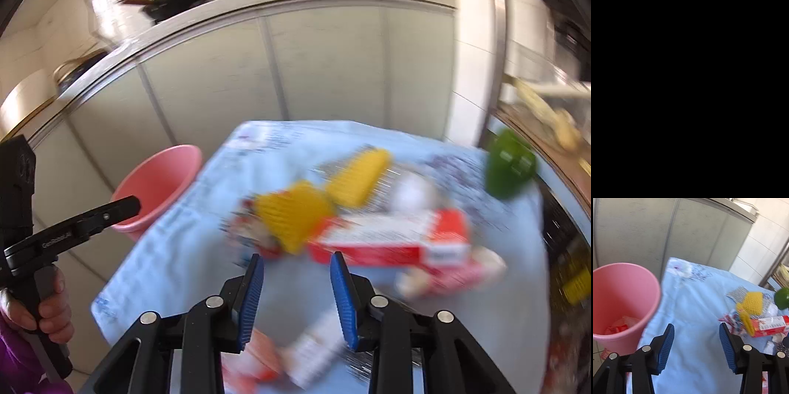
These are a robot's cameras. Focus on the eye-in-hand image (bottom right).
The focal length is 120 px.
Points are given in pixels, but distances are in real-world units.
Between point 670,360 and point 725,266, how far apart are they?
3.657 feet

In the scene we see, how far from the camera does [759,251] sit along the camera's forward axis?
34.56 inches

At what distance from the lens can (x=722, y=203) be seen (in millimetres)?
545

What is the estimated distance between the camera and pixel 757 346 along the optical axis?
0.23 metres

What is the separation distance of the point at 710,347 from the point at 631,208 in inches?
23.35

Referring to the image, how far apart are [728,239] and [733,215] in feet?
0.71

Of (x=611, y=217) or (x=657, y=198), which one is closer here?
(x=611, y=217)

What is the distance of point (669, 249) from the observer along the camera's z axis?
2.176ft

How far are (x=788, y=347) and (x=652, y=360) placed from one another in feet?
0.67

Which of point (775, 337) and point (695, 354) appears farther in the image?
point (775, 337)

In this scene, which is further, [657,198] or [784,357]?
[657,198]

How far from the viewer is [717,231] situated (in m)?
0.74

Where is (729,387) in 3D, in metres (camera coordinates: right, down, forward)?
(0.065, 0.161, 0.153)

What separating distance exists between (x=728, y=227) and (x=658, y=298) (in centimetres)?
80.6

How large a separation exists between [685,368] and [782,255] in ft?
2.09

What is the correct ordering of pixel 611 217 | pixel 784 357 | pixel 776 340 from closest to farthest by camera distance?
pixel 784 357 < pixel 776 340 < pixel 611 217

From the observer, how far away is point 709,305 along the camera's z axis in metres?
0.28

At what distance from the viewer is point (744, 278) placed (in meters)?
1.09

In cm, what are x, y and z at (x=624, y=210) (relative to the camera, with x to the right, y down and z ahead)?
(-29.9, -37.3, 35.0)

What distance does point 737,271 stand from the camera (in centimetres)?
113.4

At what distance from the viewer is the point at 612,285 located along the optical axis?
304 mm

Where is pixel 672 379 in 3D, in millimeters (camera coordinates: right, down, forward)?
(-30, 126, 145)

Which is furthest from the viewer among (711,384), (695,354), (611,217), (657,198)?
(657,198)
